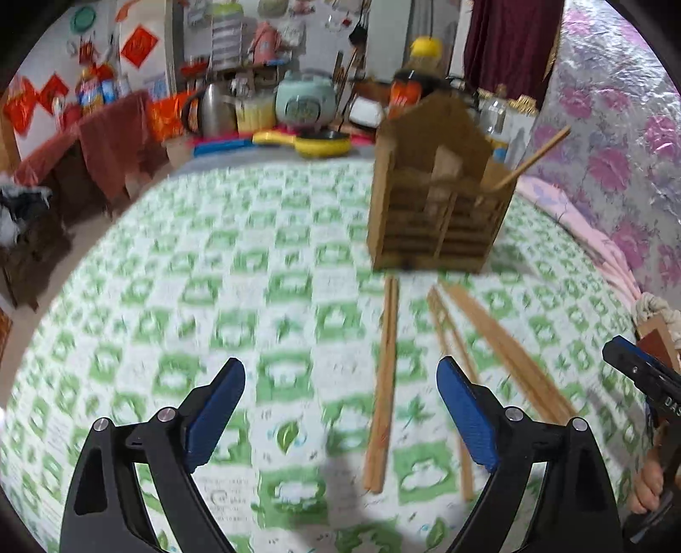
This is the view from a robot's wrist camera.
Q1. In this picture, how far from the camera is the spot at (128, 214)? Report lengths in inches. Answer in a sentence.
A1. The spot at (128, 214) has a depth from the camera of 14.9 inches.

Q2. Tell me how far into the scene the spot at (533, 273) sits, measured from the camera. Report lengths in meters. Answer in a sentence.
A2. The camera sees the spot at (533, 273) at a depth of 0.309 meters.

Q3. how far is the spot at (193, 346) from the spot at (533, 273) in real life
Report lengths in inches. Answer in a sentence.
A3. The distance separating the spot at (533, 273) and the spot at (193, 346) is roughly 17.1 inches.

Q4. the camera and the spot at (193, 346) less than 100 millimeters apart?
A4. No

